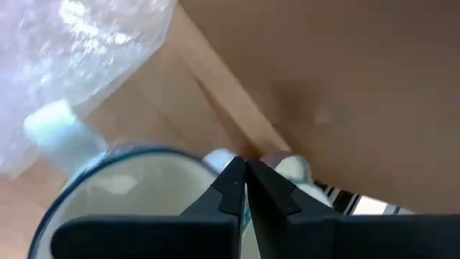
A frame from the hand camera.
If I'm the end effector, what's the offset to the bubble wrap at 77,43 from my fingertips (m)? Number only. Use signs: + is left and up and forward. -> 0.119, 0.055, 0.082
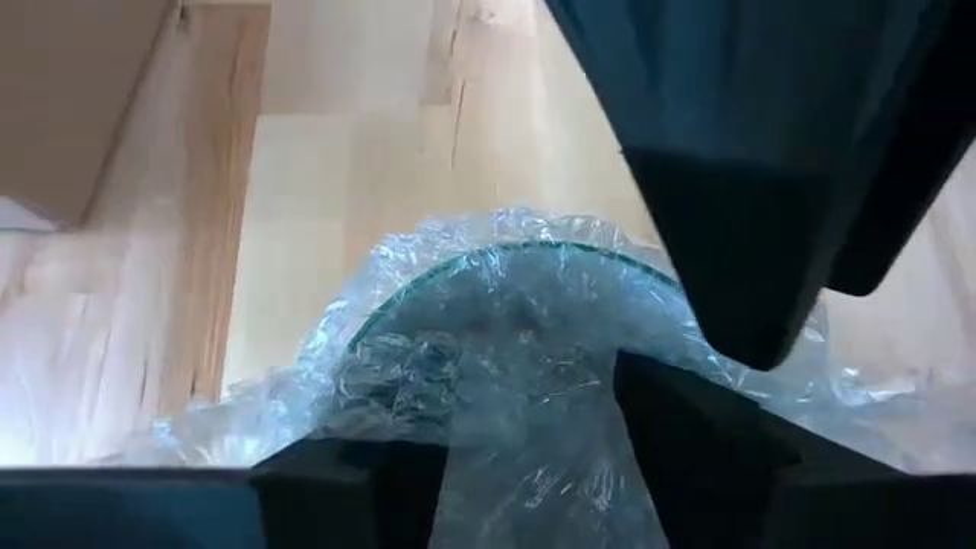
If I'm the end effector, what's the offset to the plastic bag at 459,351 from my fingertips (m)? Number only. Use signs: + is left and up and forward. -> 0.017, 0.006, -0.004
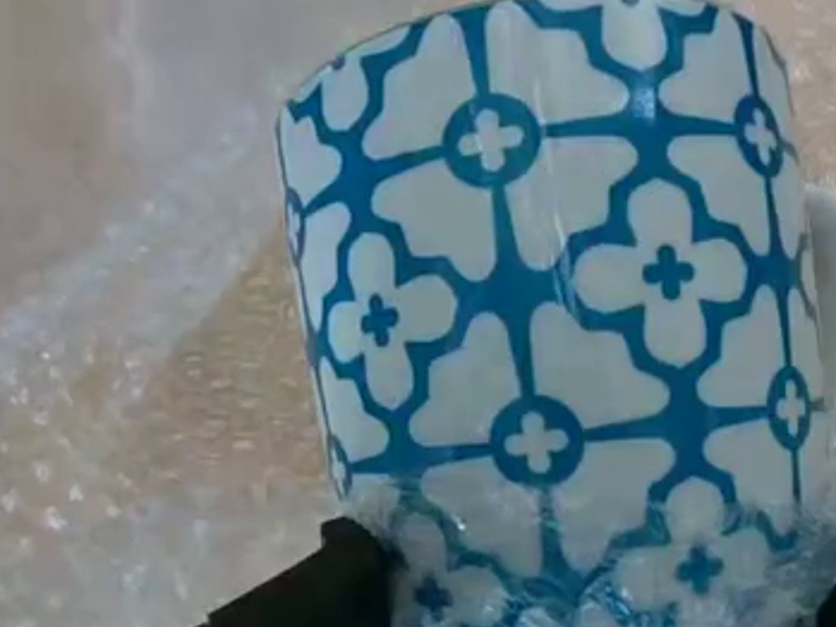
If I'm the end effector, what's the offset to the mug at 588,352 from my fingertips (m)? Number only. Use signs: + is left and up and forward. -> 0.004, 0.032, -0.007
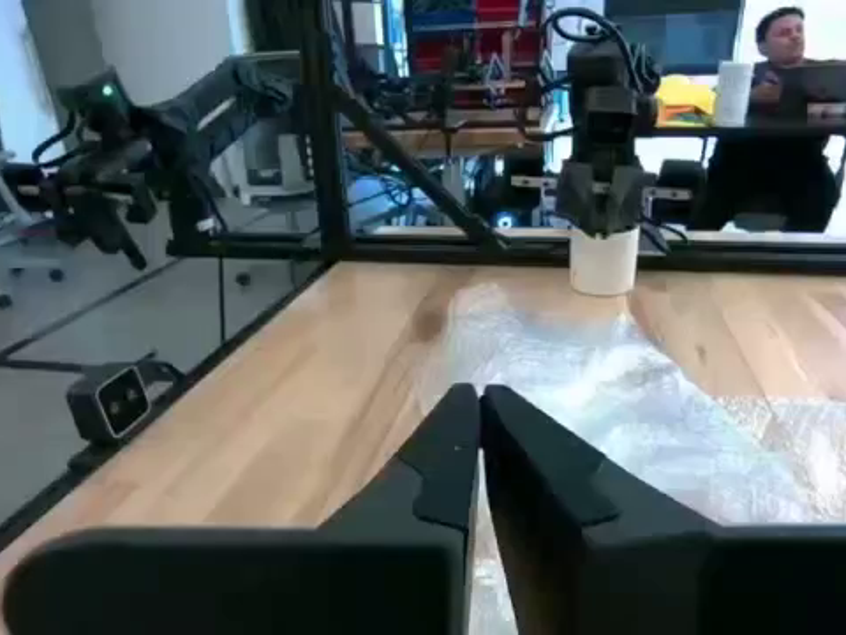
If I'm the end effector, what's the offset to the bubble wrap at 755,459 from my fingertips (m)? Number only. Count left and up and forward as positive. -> -0.208, -0.171, 0.236
